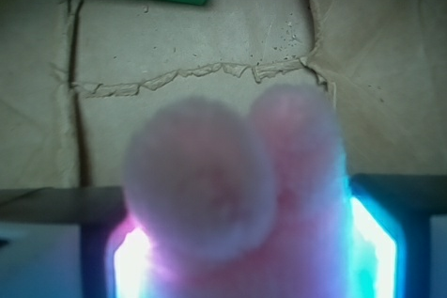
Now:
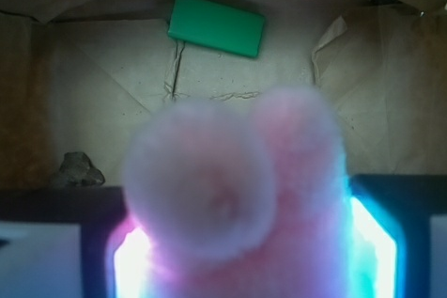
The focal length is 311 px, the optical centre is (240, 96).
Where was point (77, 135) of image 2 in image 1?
out of view
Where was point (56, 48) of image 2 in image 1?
out of view
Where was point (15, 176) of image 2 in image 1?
out of view
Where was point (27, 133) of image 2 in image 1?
out of view
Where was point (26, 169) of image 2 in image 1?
out of view
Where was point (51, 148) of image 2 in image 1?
out of view
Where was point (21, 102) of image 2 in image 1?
out of view
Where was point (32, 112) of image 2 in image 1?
out of view
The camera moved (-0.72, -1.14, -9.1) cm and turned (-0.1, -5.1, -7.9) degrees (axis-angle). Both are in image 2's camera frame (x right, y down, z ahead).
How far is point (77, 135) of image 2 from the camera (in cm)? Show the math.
Same point in image 1: out of view, so can't triangulate
Depth ~ 21.3 cm
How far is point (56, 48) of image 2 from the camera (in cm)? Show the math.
Same point in image 1: out of view, so can't triangulate
Depth ~ 21.2 cm
